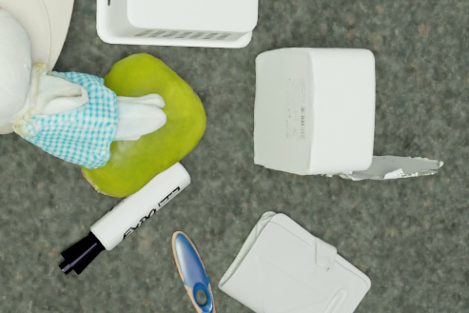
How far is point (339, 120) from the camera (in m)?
0.636
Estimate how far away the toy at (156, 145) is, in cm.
67.6
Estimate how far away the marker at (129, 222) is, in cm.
69.5
